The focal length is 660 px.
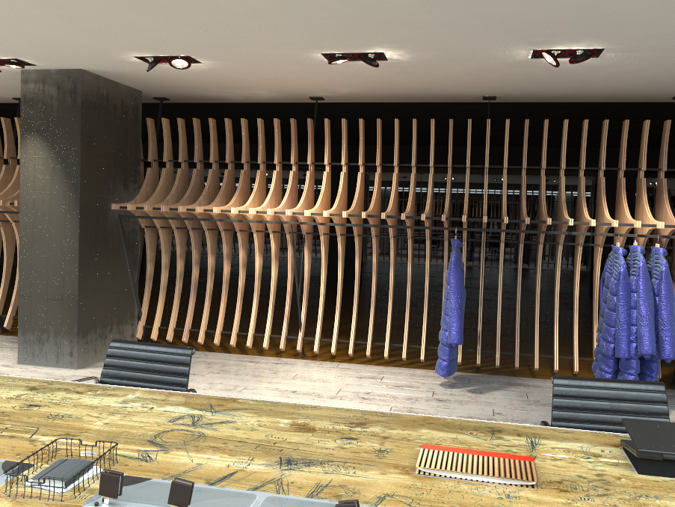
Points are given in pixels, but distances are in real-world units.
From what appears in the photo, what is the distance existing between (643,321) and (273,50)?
12.0 feet

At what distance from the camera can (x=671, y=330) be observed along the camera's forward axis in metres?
5.39

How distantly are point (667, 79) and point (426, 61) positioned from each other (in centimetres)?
215

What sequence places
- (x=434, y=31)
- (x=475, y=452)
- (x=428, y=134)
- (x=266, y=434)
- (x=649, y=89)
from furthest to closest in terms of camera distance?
(x=428, y=134) → (x=649, y=89) → (x=434, y=31) → (x=266, y=434) → (x=475, y=452)

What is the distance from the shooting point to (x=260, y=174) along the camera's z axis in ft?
23.2

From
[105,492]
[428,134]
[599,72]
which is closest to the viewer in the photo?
[105,492]

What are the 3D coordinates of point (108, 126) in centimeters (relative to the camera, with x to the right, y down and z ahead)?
(-226, -125, 651)

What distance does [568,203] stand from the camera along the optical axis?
42.5 feet

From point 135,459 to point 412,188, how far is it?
4.95m

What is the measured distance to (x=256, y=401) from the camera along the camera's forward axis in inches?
109

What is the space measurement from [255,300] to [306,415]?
4602 mm

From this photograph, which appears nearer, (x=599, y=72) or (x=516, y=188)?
(x=599, y=72)

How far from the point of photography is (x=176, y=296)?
289 inches

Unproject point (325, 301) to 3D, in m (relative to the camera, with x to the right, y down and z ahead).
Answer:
(-0.21, 0.83, 11.47)

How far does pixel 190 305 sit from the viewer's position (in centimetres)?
729

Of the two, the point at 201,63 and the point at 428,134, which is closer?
the point at 201,63

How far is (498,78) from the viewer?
19.1 feet

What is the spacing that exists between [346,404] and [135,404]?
9.45 ft

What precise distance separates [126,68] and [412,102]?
11.5 feet

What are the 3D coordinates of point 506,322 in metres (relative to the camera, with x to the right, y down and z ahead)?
(2.51, 1.02, 9.85)

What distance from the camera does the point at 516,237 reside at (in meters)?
13.2

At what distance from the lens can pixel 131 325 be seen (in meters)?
7.16

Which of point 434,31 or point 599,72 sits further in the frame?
point 599,72
